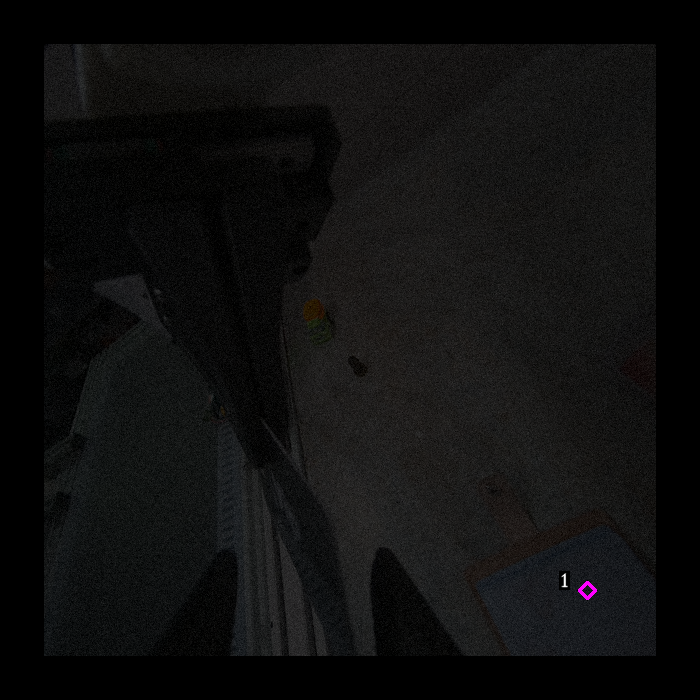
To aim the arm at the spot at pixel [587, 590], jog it 19.0 cm right and 13.6 cm down.
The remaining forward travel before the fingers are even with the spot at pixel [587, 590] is 8.2 cm.
